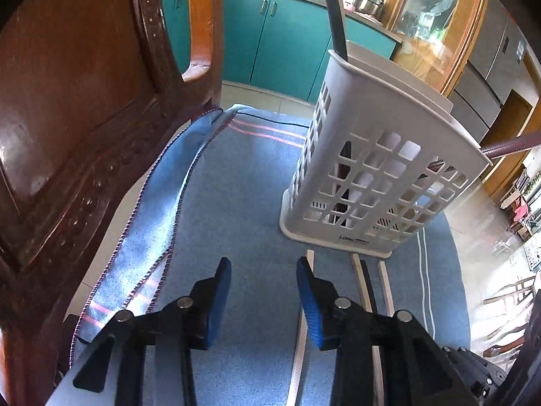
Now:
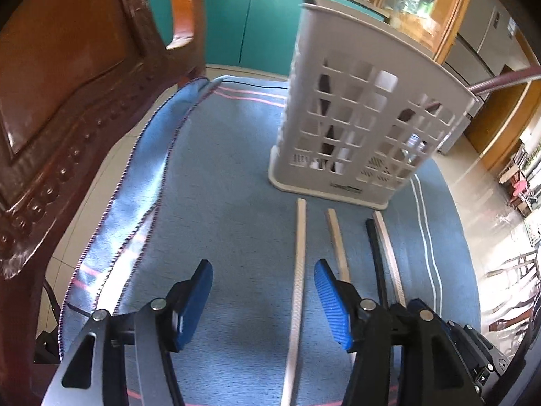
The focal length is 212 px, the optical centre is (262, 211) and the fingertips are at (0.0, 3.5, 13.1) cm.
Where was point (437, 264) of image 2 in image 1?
[433, 309]
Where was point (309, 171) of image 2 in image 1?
[321, 225]
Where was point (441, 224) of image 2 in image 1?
[441, 270]
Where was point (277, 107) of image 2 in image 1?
[291, 146]
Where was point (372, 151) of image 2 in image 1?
[384, 211]
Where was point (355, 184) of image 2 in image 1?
[363, 237]
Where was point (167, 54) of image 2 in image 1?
[182, 87]
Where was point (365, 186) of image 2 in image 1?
[372, 239]
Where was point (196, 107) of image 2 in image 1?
[209, 143]
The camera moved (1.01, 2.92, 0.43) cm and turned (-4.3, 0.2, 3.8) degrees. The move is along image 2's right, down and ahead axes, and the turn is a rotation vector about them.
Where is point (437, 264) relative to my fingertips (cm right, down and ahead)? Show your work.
In image 1: (433, 309)
Lens distortion: too large to triangulate
Estimated depth ~ 17.0 cm
Right of the camera ~ 19.6 cm
Down from the camera ~ 6.0 cm
From the fingertips = (right, down, depth) - fingertips = (19.6, 6.0, 17.0) - (0.0, 3.5, 13.1) = (19.6, 2.5, 3.9) cm
Is that point where the fingertips would close? no
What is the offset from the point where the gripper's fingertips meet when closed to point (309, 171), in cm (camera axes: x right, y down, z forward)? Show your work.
In image 1: (321, 225)
Lens distortion: small
Corrected for the turn = (321, 225) rotated by (4.3, -0.2, -3.8) degrees = (320, 205)
Parallax in y = 205 - 171 = 34 px
Pixels from centre = 205 - 211 = -6 px
Depth = (focal length * move down - pixels from centre * move ahead) / parallax = (212 * 2.92 - (-6) * 0.43) / 34 = (619.04 - (-2.58)) / 34 = 621.62 / 34 = 18.3 cm
Right of the camera ~ 4.2 cm
Down from the camera ~ -3.5 cm
From the fingertips = (right, down, depth) - fingertips = (4.2, -3.5, 18.3) - (0.0, 3.5, 13.1) = (4.2, -7.0, 5.2) cm
Is that point where the fingertips would close? no
